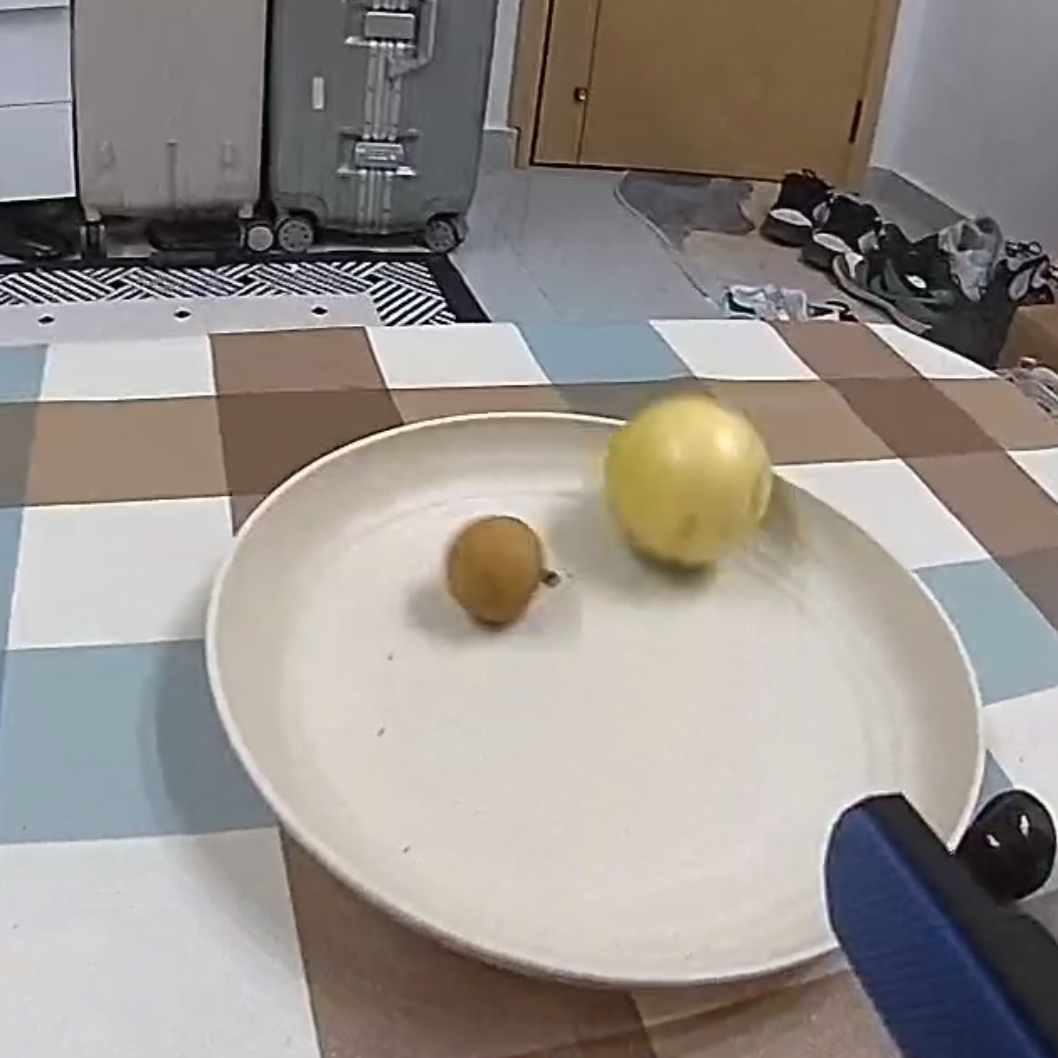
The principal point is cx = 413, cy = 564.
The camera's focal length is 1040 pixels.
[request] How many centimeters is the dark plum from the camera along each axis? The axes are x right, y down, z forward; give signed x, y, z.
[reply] (14.7, 8.3, 20.5)
